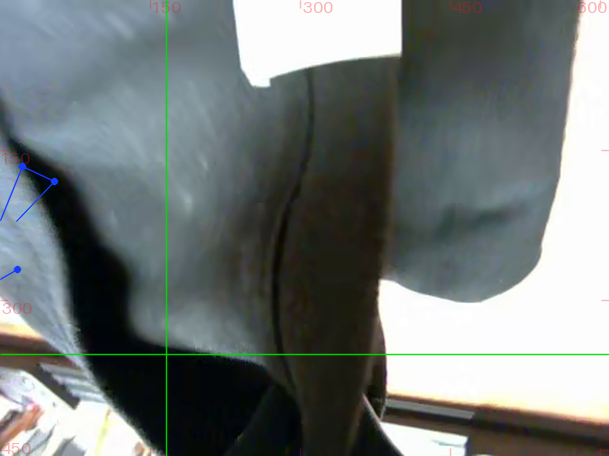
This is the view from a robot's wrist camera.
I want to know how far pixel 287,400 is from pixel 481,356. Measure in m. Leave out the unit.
0.160

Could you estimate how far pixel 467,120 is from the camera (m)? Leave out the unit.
0.112

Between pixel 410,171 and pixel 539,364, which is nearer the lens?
pixel 410,171

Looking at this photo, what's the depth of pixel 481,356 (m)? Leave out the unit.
0.198

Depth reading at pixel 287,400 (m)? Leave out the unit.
0.069

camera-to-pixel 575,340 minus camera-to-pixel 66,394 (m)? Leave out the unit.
-0.171

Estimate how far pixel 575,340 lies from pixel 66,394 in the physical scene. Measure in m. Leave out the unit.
0.369

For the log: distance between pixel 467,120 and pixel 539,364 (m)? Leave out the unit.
0.138

